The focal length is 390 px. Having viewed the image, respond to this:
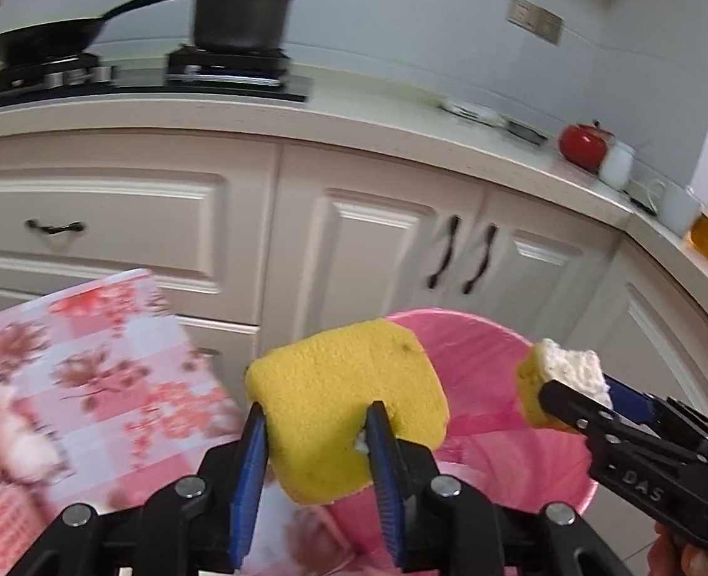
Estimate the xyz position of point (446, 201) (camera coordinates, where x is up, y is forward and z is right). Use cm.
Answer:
(12.5, 53.6, 13.3)

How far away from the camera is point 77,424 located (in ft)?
0.796

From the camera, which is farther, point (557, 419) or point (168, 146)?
point (168, 146)

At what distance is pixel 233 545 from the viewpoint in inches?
2.36

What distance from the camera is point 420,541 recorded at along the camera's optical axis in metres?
0.064

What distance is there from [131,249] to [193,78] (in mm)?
319

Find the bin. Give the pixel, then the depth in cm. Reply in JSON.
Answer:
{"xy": [502, 390], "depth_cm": 38.6}

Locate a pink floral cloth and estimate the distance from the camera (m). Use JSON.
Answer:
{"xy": [102, 346], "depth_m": 0.317}

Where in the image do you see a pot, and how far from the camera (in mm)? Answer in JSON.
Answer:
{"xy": [245, 10], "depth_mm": 539}

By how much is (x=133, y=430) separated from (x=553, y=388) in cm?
30.4

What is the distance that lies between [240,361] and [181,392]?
39.4 cm

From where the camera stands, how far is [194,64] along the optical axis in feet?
1.842

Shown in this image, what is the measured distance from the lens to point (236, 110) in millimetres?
416

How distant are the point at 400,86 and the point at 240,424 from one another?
953 millimetres

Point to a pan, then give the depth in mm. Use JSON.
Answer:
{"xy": [64, 36], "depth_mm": 494}

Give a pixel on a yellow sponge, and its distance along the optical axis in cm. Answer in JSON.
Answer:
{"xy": [342, 402], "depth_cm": 12.0}

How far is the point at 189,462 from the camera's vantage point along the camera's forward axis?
25.1 cm

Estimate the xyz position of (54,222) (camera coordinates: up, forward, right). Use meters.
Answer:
(0.120, 0.490, -0.487)

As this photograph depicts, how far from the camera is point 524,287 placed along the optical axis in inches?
24.96

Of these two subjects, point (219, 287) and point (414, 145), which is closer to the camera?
point (414, 145)

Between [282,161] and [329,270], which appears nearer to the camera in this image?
[282,161]

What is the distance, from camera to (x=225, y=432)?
28.3 centimetres
